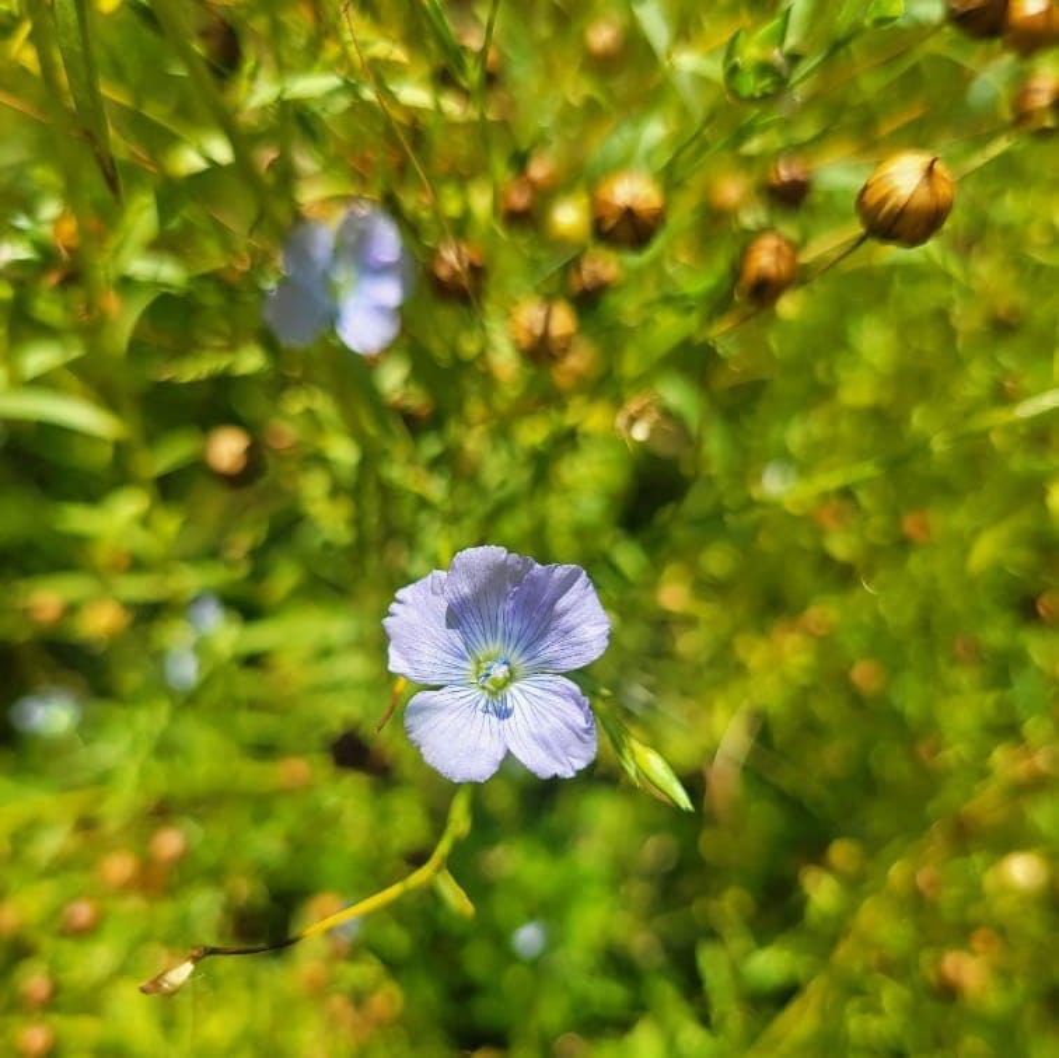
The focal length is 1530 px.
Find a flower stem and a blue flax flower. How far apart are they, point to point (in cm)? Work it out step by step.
Flower stem: pixel (345, 915), depth: about 13.6 cm
Blue flax flower: pixel (497, 664), depth: about 15.1 cm
Gap across the image: about 2.5 cm
Depth gap = 15.1 - 13.6 = 1.5 cm
Distance = sqrt(gap across the image^2 + depth gap^2) = sqrt(2.5^2 + 1.5^2) = 2.9 cm
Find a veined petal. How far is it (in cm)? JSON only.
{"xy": [425, 635], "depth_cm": 14.4}
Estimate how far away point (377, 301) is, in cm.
18.6
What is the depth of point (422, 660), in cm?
14.4
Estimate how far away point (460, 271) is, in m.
0.169
